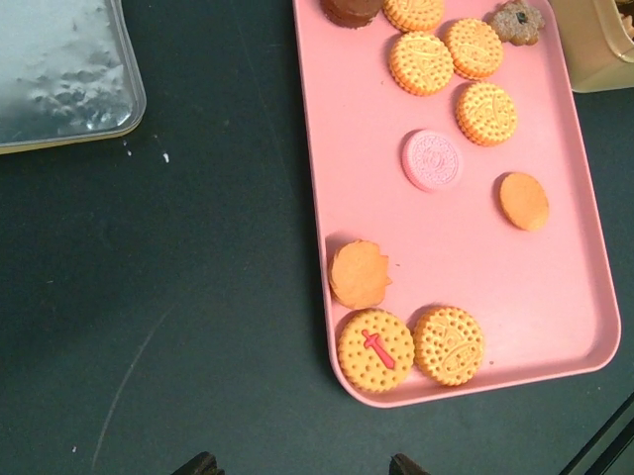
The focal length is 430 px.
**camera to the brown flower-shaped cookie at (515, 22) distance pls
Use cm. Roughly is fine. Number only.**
34

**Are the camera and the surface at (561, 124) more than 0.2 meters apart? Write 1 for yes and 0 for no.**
1

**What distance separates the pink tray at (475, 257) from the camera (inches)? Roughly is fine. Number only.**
12

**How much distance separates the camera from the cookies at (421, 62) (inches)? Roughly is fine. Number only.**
12

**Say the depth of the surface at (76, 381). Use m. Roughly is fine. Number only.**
0.22

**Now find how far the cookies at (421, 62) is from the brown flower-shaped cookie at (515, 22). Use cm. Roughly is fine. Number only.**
10

